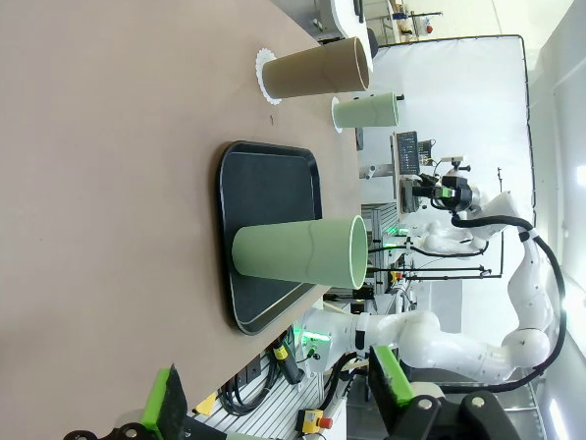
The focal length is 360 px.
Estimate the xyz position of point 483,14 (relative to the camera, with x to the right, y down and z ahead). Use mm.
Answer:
(1937, -2082, 2819)

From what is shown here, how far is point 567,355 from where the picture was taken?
272.2 centimetres

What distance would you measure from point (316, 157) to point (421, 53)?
255.2 cm

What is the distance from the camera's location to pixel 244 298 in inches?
18.72

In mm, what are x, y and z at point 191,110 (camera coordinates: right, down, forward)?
(-114, -125, 380)

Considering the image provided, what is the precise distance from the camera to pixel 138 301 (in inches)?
12.03

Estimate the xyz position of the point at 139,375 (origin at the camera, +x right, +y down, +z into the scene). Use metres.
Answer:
(-0.146, 0.149, 0.297)

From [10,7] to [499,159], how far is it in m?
3.180

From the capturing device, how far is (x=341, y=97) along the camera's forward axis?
96.5 centimetres

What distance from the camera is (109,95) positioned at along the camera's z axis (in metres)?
0.272

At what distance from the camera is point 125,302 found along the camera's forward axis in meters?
0.290

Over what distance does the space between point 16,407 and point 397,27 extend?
3.771 m

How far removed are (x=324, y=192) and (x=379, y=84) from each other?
2456 mm

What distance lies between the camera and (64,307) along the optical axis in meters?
0.230

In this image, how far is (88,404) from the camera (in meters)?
0.237

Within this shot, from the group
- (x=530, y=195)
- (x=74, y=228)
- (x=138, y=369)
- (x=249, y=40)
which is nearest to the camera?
(x=74, y=228)

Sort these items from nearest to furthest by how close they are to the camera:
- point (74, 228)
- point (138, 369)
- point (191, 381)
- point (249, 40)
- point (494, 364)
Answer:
point (74, 228)
point (138, 369)
point (191, 381)
point (249, 40)
point (494, 364)

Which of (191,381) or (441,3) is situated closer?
(191,381)

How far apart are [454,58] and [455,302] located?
1.986 meters

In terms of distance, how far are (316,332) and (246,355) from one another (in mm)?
488

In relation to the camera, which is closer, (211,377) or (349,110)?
(211,377)

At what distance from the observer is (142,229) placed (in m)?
0.314
